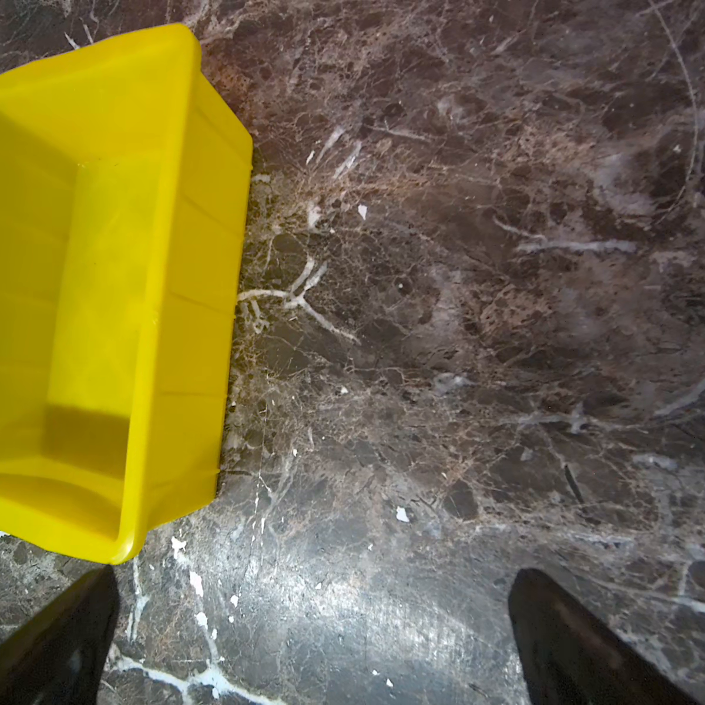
Euclidean distance to the bin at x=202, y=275 from fingertips:
15.4 centimetres
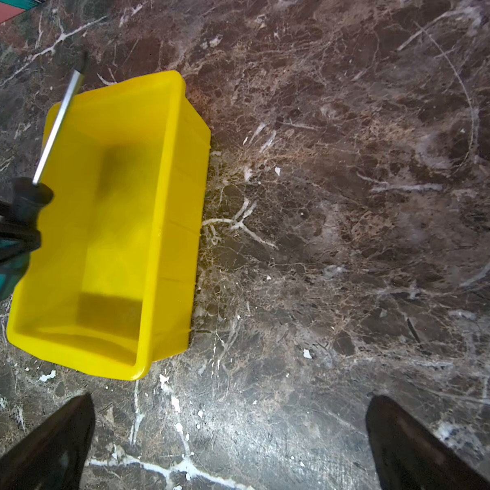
Euclidean distance to the bin at x=114, y=255 from fingertips:
25.6 centimetres
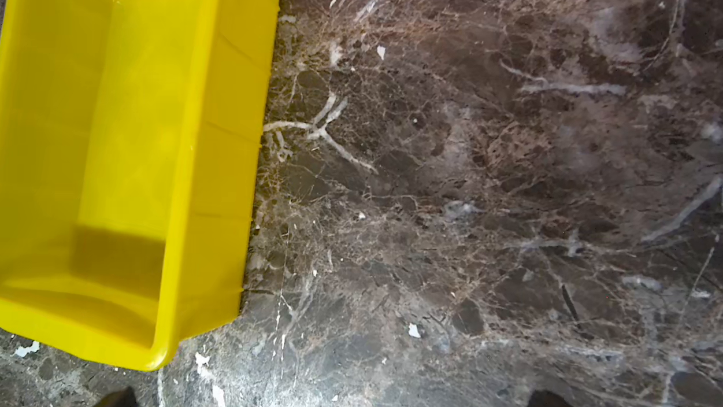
Euclidean distance to the bin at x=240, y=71 from fingertips:
17.9 centimetres
